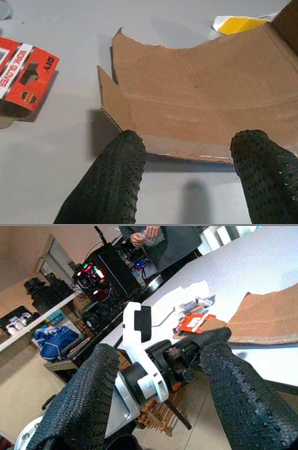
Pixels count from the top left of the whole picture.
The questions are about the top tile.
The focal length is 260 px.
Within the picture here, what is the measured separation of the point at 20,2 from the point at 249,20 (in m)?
0.24

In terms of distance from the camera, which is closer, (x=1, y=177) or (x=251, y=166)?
(x=251, y=166)

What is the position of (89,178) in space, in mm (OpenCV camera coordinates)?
(-16, 18, 70)

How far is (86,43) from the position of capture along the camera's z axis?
22.2cm

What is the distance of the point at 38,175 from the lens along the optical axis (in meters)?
0.13

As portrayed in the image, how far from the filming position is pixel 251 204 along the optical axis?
8.2cm

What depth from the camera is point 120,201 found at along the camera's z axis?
65mm

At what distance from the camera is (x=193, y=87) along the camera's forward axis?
0.665ft

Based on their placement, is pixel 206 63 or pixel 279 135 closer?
pixel 279 135

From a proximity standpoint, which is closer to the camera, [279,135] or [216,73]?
[279,135]

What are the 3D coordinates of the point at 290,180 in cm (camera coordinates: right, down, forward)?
(3.7, 1.8, 6.3)

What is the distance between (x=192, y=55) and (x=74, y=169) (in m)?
0.15

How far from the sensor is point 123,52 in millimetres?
215

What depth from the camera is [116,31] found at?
0.25m

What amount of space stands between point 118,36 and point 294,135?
164mm

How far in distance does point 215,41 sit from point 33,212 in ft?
0.71

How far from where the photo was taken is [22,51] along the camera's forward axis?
0.17 meters
